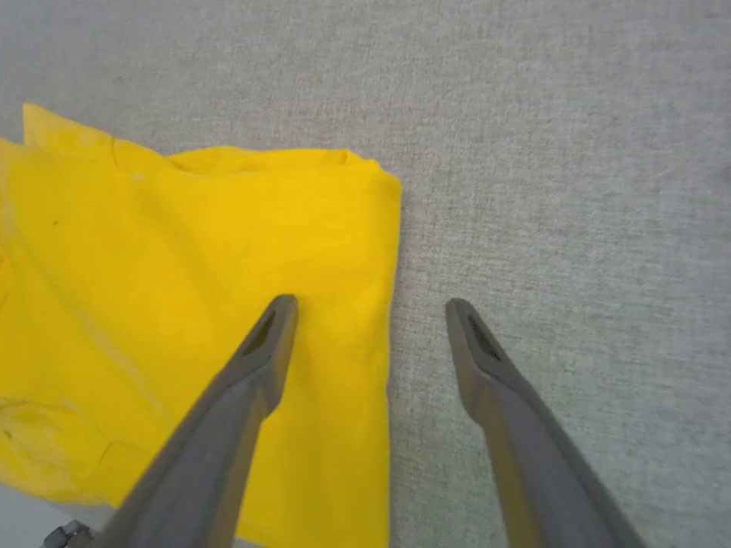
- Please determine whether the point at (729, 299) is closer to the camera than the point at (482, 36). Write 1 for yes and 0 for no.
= 1
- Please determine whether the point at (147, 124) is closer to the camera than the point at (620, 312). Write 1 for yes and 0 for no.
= 0
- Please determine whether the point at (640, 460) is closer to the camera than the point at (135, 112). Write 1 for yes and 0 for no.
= 1
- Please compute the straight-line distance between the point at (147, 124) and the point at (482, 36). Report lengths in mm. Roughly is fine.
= 164
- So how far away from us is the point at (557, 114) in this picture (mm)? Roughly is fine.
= 127
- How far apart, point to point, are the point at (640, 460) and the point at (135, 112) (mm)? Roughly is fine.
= 258
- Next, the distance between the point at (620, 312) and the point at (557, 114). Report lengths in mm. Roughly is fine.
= 68
